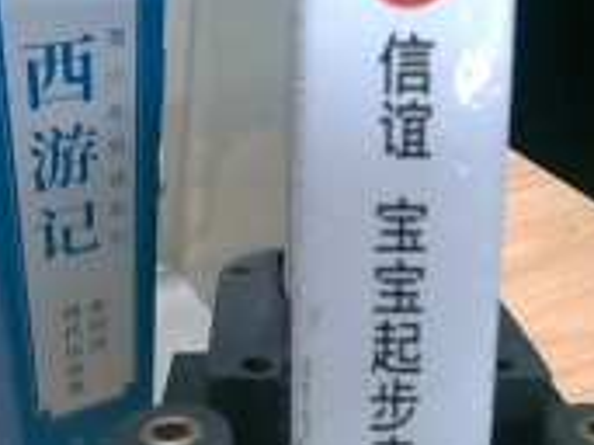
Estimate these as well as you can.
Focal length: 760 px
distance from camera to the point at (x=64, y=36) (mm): 105
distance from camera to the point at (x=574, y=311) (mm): 399
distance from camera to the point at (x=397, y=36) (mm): 65
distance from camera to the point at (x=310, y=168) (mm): 66
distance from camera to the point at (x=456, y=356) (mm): 69
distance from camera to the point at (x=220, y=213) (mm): 326
